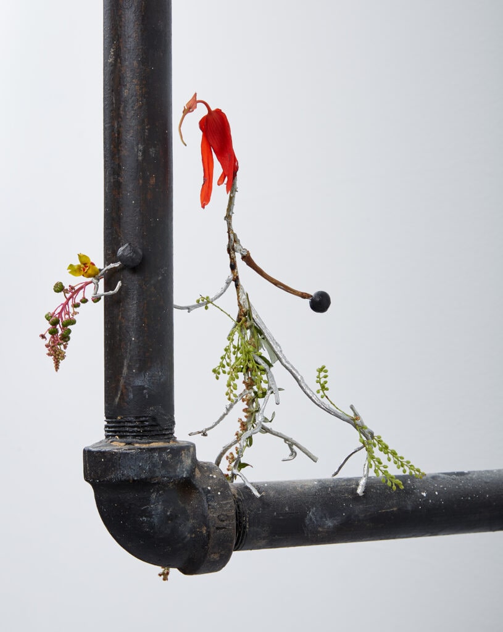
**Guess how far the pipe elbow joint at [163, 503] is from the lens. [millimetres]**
615 millimetres.

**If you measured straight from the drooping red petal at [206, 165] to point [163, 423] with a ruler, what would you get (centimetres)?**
15.1 centimetres.

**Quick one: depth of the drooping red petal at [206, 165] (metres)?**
0.686 metres.

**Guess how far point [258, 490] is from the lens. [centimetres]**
66.1 centimetres.

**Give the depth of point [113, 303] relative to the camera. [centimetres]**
63.1 centimetres.

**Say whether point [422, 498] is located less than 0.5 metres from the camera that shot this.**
No.

